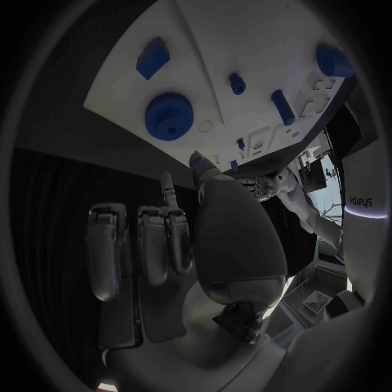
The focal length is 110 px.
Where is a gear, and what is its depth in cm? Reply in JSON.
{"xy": [170, 117], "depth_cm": 10.4}
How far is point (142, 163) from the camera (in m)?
0.216
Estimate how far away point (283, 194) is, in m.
0.393
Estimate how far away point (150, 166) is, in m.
0.238
